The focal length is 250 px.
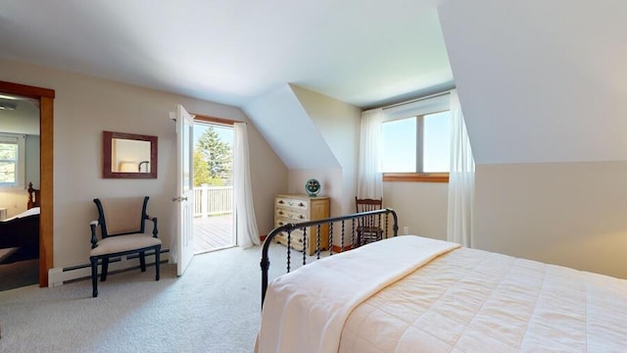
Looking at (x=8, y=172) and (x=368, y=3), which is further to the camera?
(x=8, y=172)

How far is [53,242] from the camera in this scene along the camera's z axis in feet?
8.86

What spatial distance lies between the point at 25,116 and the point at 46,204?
2.50 m

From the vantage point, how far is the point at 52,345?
5.66 ft

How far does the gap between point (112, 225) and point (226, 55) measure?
7.85 feet

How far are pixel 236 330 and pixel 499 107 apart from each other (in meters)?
2.80

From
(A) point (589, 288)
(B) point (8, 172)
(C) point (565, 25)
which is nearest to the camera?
(A) point (589, 288)

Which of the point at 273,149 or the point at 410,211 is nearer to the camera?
the point at 410,211

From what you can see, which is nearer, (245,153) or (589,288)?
(589,288)

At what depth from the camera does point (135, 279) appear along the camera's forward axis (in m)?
2.81

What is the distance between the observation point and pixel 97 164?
298cm

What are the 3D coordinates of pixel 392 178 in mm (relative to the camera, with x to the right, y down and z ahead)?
(1203, 37, 3758)

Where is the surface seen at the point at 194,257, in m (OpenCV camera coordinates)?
(-1.74, 1.18, 3.61)

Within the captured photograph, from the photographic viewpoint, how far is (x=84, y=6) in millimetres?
1701

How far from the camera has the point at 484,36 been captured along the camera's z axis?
1730mm

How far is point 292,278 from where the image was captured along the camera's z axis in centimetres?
121

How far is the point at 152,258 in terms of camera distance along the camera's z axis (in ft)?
10.9

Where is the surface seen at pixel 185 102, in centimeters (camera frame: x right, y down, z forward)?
(-187, -108, 361)

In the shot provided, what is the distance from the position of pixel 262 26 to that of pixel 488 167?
8.17 ft

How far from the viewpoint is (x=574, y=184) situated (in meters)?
2.04

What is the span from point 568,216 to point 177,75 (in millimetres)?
4073

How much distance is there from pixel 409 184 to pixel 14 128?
271 inches

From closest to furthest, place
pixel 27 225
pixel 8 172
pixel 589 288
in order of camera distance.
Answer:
1. pixel 589 288
2. pixel 27 225
3. pixel 8 172
